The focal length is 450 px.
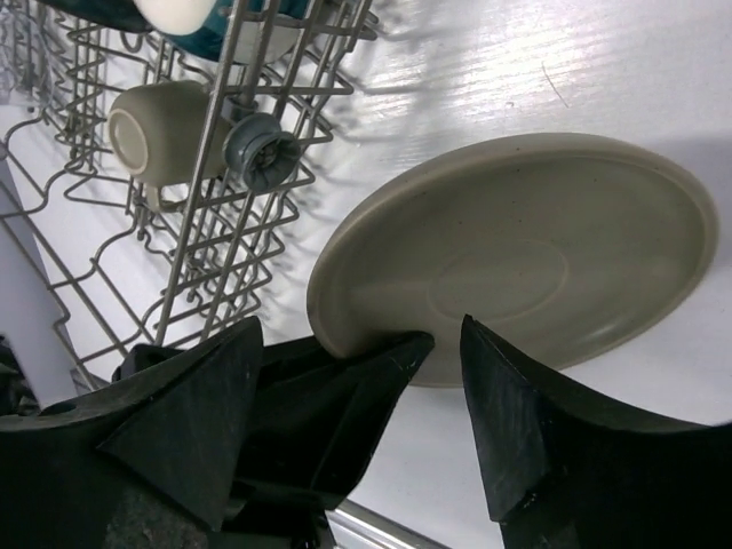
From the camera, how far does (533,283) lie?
0.602 feet

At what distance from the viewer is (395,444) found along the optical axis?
0.311m

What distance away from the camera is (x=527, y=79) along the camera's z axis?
0.622 feet

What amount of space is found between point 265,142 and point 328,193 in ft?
0.337

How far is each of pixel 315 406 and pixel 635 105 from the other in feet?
0.564

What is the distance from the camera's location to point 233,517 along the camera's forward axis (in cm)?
17.6

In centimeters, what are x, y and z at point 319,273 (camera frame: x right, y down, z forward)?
(-1.9, 0.0, 15.2)

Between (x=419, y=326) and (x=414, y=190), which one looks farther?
(x=419, y=326)

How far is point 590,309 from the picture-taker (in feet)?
0.621

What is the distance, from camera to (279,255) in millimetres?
322

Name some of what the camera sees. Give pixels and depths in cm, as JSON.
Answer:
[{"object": "rack wheel", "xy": [261, 152], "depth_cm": 18.2}]

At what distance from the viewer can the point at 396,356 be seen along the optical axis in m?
0.198

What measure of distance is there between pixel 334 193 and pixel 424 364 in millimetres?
118

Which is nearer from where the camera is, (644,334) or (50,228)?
(644,334)

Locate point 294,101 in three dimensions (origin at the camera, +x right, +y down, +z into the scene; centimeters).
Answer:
(-4.7, -10.1, 26.3)

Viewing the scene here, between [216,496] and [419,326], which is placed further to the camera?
[419,326]

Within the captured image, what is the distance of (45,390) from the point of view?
2.261 feet

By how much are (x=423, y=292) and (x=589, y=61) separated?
0.112 metres
